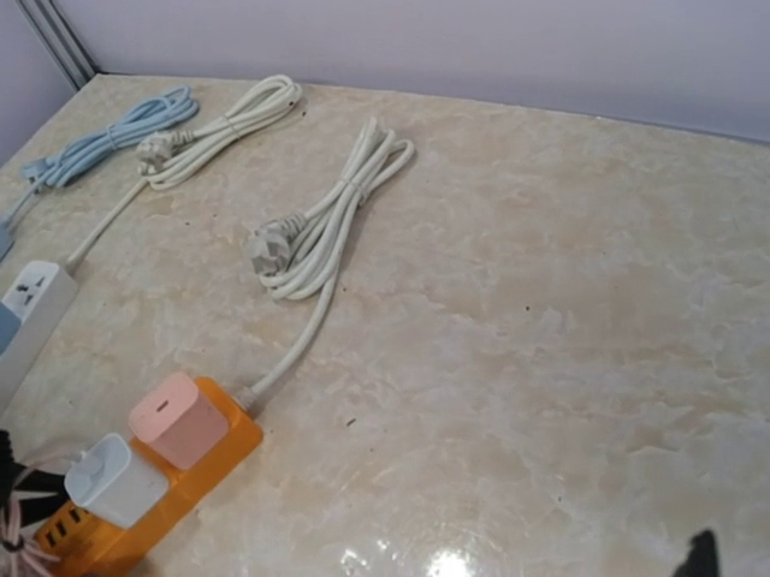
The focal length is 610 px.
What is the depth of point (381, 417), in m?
0.368
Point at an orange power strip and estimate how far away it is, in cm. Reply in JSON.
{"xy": [89, 546], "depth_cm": 32.9}
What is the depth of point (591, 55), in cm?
46.1
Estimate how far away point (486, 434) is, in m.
0.344
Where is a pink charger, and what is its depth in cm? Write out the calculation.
Pixel: (175, 420)
Opposite edges: (152, 446), (206, 396)
Size in pixels = √((206 - 152)² + (446 - 396)²) = 74 px
Real size ≈ 4.0 cm
Depth = focal length × real size / size in pixels = 610 × 4.0 / 74 = 33.0 cm
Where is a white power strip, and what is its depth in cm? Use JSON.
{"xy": [41, 293], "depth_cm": 48.1}
